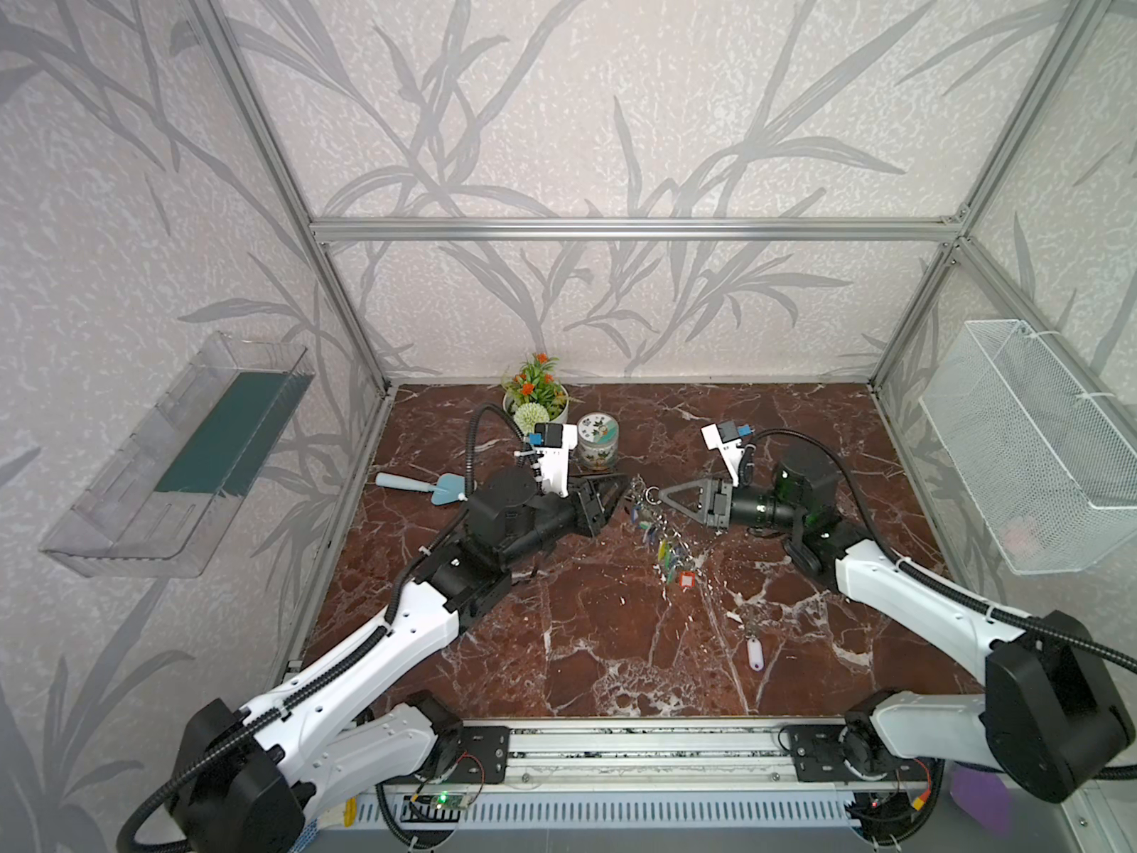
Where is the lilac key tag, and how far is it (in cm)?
(755, 652), 84.9 cm
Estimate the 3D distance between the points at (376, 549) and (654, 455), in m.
0.569
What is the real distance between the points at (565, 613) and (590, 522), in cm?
33.5
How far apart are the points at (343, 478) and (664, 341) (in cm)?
76.8
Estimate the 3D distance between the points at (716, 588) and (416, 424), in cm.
72.6
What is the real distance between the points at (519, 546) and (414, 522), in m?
0.485
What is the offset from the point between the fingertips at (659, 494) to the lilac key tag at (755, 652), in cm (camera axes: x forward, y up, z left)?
10.6, -27.0, -16.6
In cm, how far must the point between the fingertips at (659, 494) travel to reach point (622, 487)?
7.1
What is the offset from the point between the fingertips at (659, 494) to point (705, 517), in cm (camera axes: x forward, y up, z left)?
-3.8, -2.6, -5.8
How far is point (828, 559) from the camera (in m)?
0.609
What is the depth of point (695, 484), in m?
0.718
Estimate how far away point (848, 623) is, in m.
0.876
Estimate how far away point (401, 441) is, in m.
1.132
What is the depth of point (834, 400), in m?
1.215
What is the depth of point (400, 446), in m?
1.125
